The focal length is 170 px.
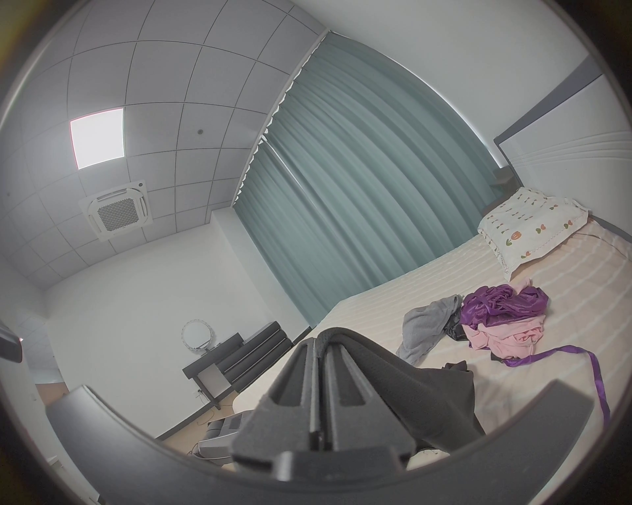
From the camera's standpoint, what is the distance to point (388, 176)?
143.1cm

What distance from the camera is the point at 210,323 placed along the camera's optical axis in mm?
2390

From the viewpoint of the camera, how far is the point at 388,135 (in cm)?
128.4

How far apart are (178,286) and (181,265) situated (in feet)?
1.28

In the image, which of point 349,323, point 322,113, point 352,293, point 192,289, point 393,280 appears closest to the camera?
point 349,323

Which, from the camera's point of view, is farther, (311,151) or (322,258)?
(322,258)

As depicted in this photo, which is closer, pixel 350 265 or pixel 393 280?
pixel 393 280

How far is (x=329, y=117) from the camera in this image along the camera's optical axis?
59.71 inches

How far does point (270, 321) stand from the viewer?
9.473 feet

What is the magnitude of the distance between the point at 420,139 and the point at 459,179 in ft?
1.54

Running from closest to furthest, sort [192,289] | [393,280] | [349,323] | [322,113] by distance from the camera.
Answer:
[349,323]
[393,280]
[322,113]
[192,289]

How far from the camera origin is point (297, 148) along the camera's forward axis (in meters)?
1.89

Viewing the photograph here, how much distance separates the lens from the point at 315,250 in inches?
90.52

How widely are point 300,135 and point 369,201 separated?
1163mm

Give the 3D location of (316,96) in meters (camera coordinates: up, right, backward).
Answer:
(1.742, 0.013, -1.481)

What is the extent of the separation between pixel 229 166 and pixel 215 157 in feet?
1.08

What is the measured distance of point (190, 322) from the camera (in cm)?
221.4

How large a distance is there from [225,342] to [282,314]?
104.9cm

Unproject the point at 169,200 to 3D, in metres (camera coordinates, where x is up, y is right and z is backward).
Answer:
(0.785, -2.178, -1.979)

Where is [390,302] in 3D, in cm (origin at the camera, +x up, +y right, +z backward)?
(-32.6, 49.4, -104.7)

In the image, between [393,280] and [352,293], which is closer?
[393,280]

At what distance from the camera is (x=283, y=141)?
6.474ft

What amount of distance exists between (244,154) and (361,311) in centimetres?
266.7
